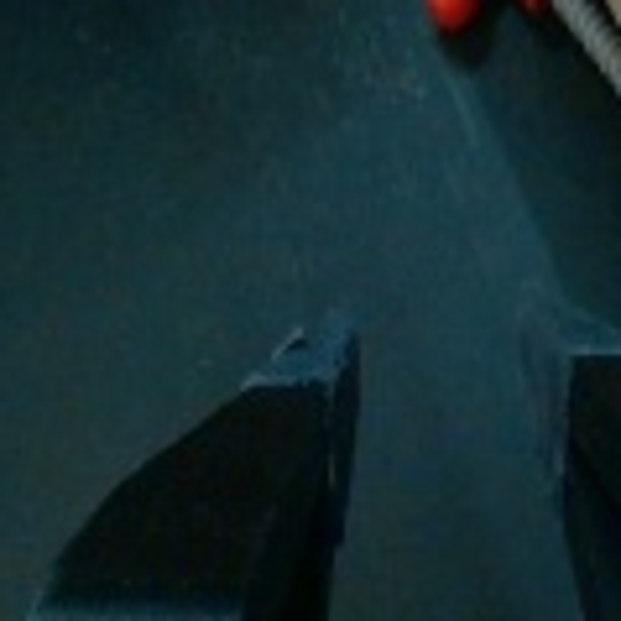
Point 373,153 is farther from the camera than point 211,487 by 0.225 m.
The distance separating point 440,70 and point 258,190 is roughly 0.081 m.
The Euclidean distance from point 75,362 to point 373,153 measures 0.139 m.
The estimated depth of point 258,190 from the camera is 0.332 m.
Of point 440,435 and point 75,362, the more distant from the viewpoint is point 75,362.
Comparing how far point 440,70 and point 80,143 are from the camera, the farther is point 80,143.
